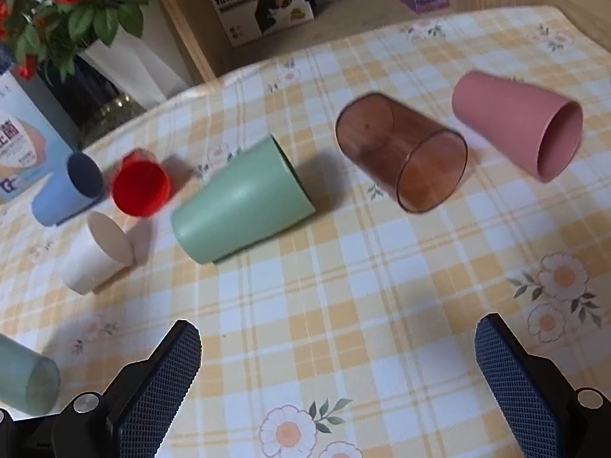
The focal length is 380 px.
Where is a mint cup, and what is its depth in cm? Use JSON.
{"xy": [254, 199], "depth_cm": 26.8}
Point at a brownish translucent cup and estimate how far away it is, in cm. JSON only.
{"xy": [408, 153], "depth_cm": 24.0}
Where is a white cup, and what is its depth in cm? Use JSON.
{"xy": [100, 251], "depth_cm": 29.3}
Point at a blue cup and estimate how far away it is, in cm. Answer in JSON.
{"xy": [76, 186], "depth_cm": 38.3}
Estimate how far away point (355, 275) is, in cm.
27.0
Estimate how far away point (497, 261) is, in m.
0.25
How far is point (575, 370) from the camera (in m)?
0.18
